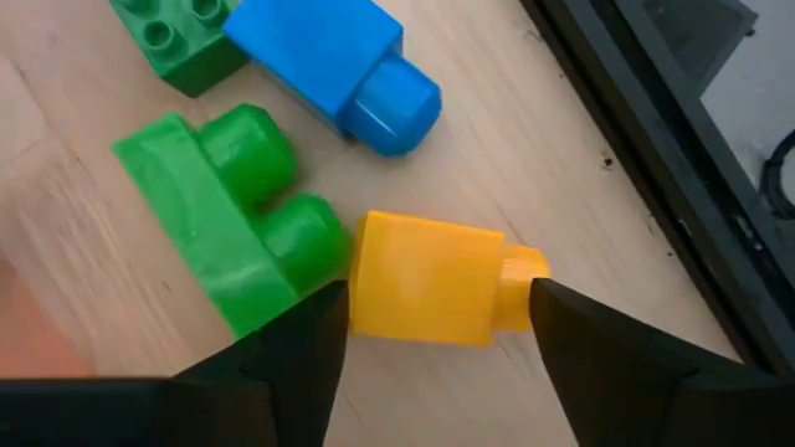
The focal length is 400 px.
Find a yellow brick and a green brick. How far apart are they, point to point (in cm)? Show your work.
Yellow brick: pixel (427, 279), depth ≈ 10.2 cm
Green brick: pixel (230, 212), depth ≈ 10.3 cm
Offset across the image ≈ 5.4 cm
Depth offset = 10.3 − 10.2 = 0.1 cm
Straight-line distance = √(offset across the image² + depth offset²) = √(5.4² + 0.1²) = 5.4 cm
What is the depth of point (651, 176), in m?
0.128
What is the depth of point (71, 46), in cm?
13.2
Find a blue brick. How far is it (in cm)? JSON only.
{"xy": [336, 62], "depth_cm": 10.3}
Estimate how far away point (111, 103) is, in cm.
13.2
